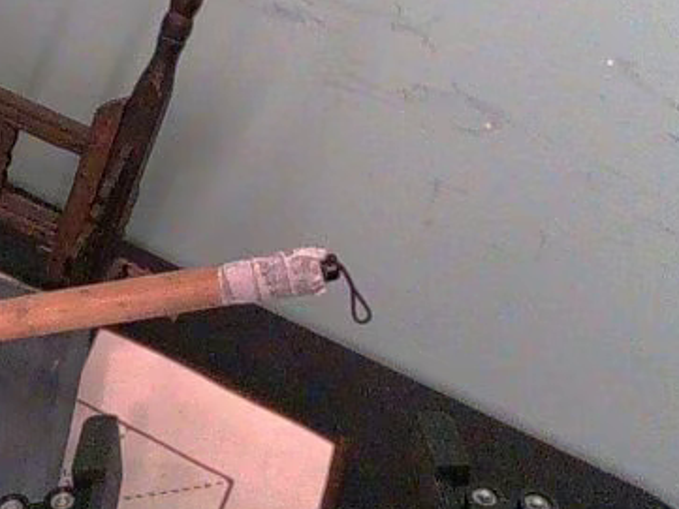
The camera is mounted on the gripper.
Operator: For pixel (271, 500) and pixel (271, 352), which is farther from the camera?
Robot: Given pixel (271, 500) and pixel (271, 352), the farther one from the lens is pixel (271, 352).
Operator: For pixel (284, 38) and pixel (209, 457), which is farther from the camera?
Robot: Given pixel (284, 38) and pixel (209, 457), the farther one from the lens is pixel (284, 38).
Operator: For pixel (175, 494) and pixel (444, 282), which is farther from the camera?
Robot: Given pixel (175, 494) and pixel (444, 282), the farther one from the lens is pixel (444, 282).
Operator: How far apart are pixel (209, 457) and pixel (444, 282) in real space, point to point in millimeters?
Robot: Pixel (209, 457) and pixel (444, 282) are 175 millimetres apart.
Operator: Looking at this photo, what's the depth of pixel (313, 417) in millimeters?
Robot: The picture puts pixel (313, 417) at a depth of 385 millimetres.
Operator: How far is pixel (284, 38) to pixel (271, 352) in millimeters?
Robot: From pixel (284, 38) to pixel (271, 352) it is 172 millimetres.
Operator: Next, the distance between pixel (175, 494) and pixel (313, 417). Give it in millimeters.
Robot: The distance separating pixel (175, 494) and pixel (313, 417) is roughly 100 millimetres.
